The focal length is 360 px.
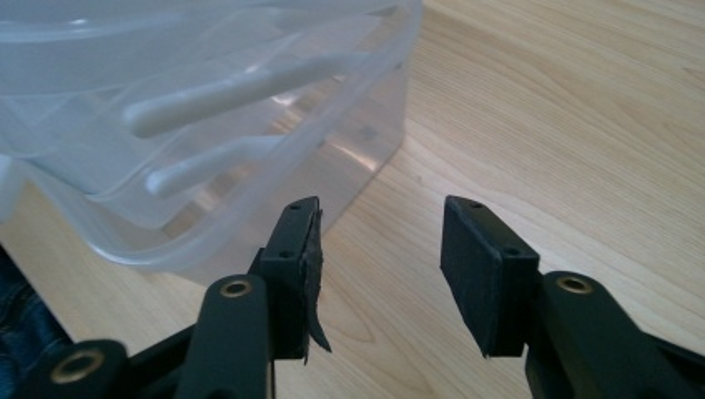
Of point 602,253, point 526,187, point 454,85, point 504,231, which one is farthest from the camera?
point 454,85

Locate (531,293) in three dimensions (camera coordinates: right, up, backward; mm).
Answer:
(35, -19, -71)

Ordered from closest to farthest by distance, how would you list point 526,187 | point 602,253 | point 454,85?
1. point 602,253
2. point 526,187
3. point 454,85

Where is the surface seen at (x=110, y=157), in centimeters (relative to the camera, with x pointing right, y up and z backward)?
(-19.3, 3.4, -28.7)

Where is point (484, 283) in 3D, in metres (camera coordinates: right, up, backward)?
(0.028, -0.018, -0.076)

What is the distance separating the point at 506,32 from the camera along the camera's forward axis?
29.8 cm

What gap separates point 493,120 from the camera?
262mm

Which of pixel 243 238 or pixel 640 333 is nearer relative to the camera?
pixel 640 333

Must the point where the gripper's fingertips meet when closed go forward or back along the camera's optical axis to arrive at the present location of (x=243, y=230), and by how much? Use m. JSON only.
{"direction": "forward", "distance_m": 0.053}

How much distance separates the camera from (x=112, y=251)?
138 mm

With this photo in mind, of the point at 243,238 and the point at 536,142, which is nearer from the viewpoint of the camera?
the point at 243,238

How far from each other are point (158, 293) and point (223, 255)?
4.08 inches

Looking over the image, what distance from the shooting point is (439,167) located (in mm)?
251

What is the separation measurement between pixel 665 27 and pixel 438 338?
0.984 ft

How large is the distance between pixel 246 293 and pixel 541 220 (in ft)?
0.69

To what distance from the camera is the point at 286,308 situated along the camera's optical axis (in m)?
0.07

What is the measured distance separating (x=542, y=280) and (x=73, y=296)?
0.932 feet

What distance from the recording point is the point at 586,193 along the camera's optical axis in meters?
0.23

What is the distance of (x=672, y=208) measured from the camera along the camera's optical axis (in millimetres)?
220

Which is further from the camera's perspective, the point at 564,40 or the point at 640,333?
the point at 564,40

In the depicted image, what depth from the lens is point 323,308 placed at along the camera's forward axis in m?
0.22

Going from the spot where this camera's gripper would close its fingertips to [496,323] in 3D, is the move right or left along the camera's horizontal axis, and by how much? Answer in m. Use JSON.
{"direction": "right", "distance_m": 0.020}

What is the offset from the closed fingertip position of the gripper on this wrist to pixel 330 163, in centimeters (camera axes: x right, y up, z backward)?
(-2.0, 2.5, -8.0)

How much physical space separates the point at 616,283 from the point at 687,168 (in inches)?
3.77

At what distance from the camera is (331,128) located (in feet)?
0.52

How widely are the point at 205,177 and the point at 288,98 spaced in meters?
0.09

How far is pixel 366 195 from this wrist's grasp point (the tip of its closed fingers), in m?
0.14
